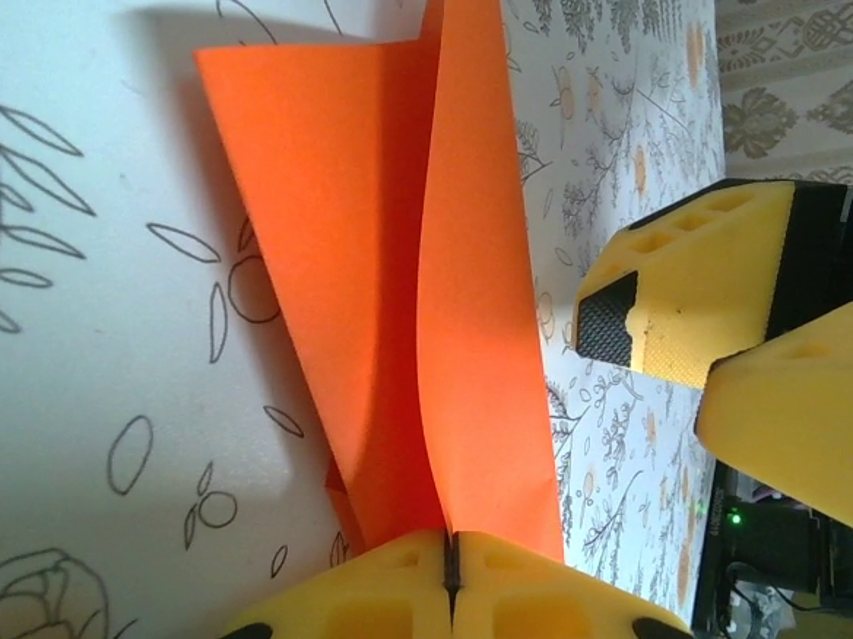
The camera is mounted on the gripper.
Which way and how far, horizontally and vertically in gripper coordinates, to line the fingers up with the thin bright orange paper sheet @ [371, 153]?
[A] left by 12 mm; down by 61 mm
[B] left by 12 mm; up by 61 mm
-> B
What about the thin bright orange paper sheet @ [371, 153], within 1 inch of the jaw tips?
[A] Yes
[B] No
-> B
